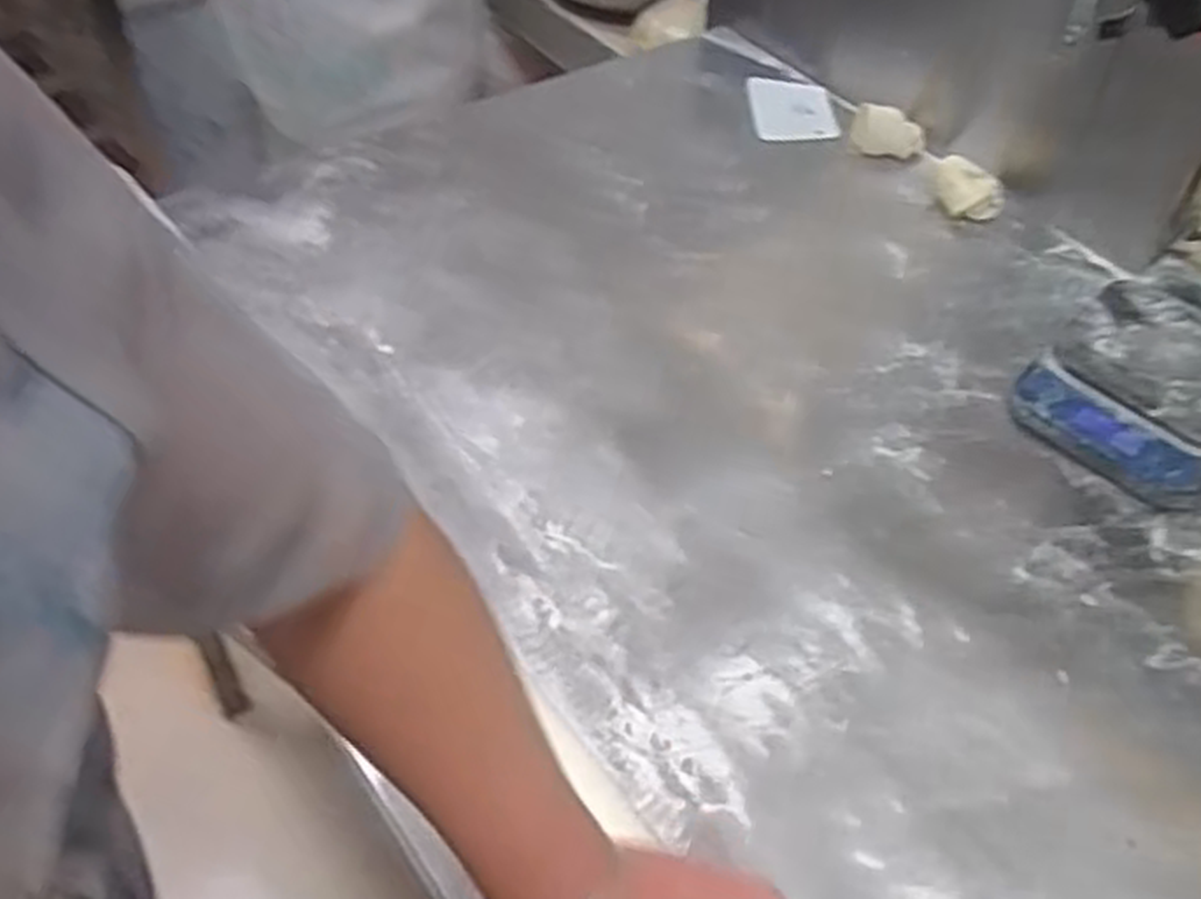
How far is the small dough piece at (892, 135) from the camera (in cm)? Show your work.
Edges: (848, 131), (924, 131)
True size ≈ 7.9 cm
Size in the image = 924 - 848 = 76 px
Focal length ≈ 1050 px
Distance = focal length × true size / size in the image = 1050 × 7.9 / 76 = 109.1 cm
